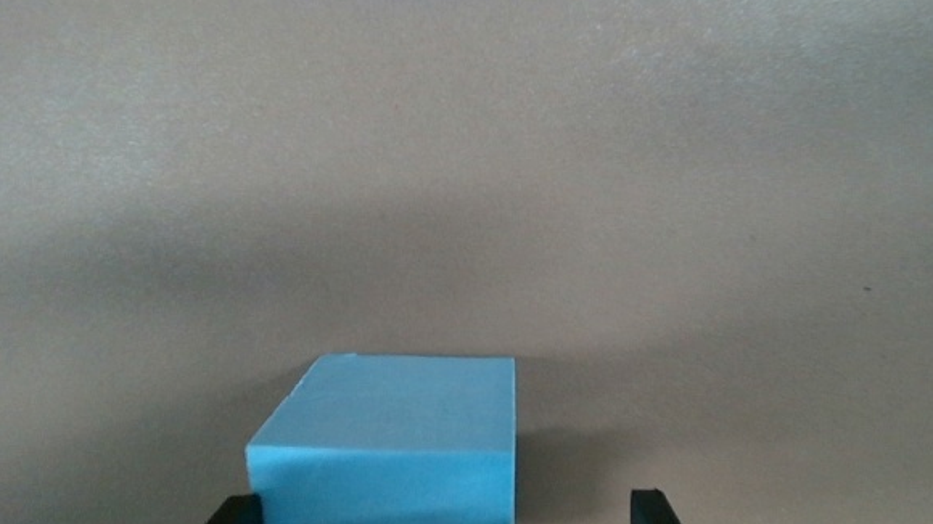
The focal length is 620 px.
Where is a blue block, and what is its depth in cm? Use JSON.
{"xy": [383, 460], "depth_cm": 13.8}
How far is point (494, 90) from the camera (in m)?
0.173
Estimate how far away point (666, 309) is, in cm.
18.7
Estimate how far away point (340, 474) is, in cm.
13.9
